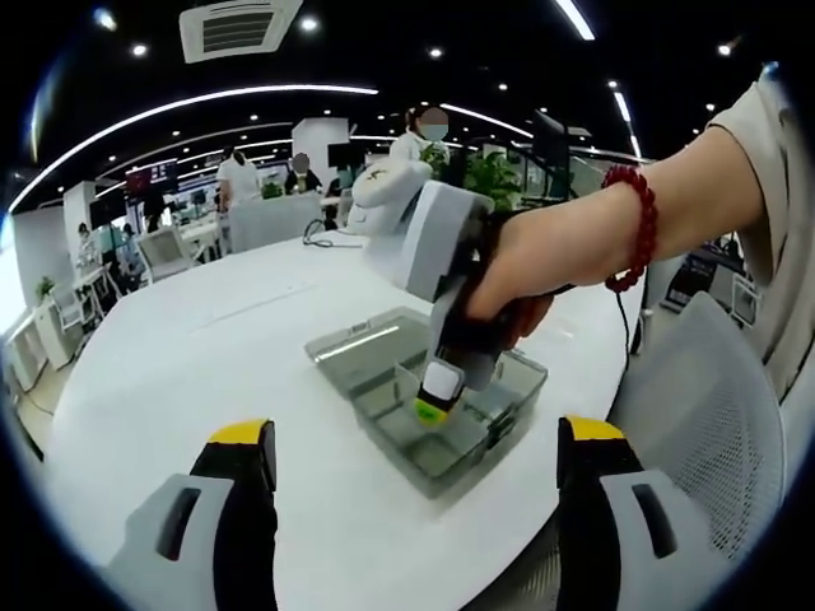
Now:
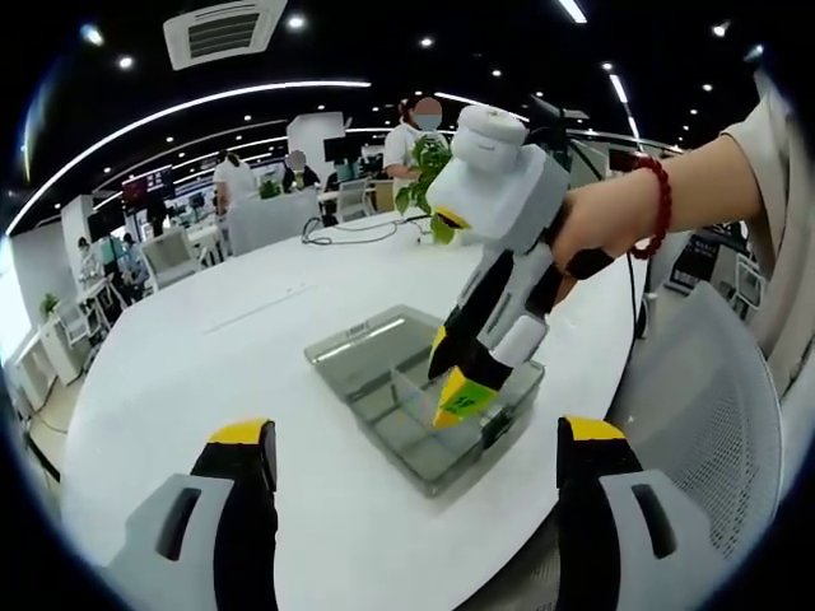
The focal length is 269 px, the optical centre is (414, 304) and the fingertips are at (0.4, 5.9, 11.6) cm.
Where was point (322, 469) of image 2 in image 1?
[322, 464]
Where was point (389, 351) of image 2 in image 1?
[391, 350]
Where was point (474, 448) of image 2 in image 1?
[477, 448]
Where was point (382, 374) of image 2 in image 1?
[385, 372]
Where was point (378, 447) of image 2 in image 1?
[381, 444]
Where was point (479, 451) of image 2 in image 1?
[482, 450]
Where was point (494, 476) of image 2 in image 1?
[497, 476]
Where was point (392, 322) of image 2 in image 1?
[394, 323]
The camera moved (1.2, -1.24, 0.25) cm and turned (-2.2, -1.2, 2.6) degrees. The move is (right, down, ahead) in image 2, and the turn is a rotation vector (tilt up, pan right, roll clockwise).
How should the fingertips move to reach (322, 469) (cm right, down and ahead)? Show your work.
In image 1: (322, 464)
Lens distortion: too large to triangulate
Depth by eye ~ 20.1 cm
Right of the camera ~ -8.3 cm
Down from the camera ~ 15.0 cm
Offset = (right, down, depth) - fingertips = (-8.3, 15.0, 20.1) - (0.4, 5.9, 11.6) = (-8.7, 9.1, 8.5) cm
Between the fingers? no
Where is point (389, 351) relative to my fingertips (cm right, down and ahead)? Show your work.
In image 1: (391, 350)
Lens distortion: small
With the camera's turn undone = (391, 350) rotated by (2.2, 1.2, -2.6) degrees = (399, 340)
Parallax in y = 340 - 351 = -11 px
Pixels from centre = 340 - 304 = 36 px
Depth = (focal length * move down - pixels from centre * move ahead) / parallax = (269 * (-1.24) - 36 * 0.25) / (-11) = (-333.56 - 9) / (-11) = -342.56 / (-11) = 31.1 cm
Right of the camera = (x - centre x) * depth / focal length = (389 - 414) * 31.1 / 269 = -2.9 cm
Down from the camera = (y - centre y) * depth / focal length = (351 - 304) * 31.1 / 269 = 5.4 cm
Offset = (right, down, depth) - fingertips = (-2.9, 5.4, 31.1) - (0.4, 5.9, 11.6) = (-3.3, -0.5, 19.5) cm
Between the fingers? no
